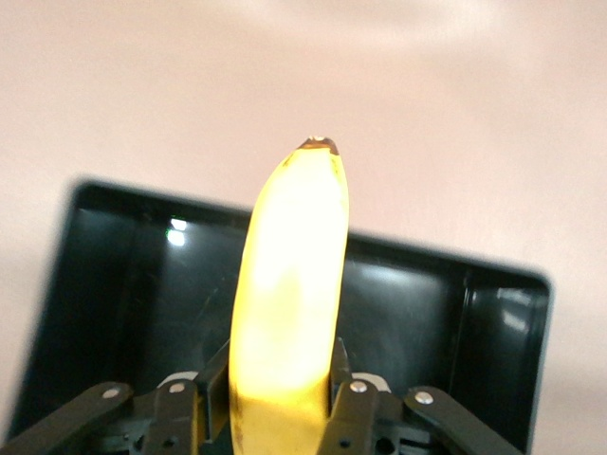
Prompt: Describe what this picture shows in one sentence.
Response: A gripper holds a brightly lit yellow banana above a black tray on a pale, pinkish surface.

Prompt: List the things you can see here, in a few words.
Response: Banana, black tray, gripper, pale surface

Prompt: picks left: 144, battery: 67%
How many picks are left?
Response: There are 144 picks left.

Prompt: What distance separates the banana near (289, 293) from the camera?
Response: 120 millimetres

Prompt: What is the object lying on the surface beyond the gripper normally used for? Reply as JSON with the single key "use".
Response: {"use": "holding or carrying things"}

Prompt: Give an estimate of the distance between the banana near (289, 293) and the box near (113, 283).
Response: 244 millimetres

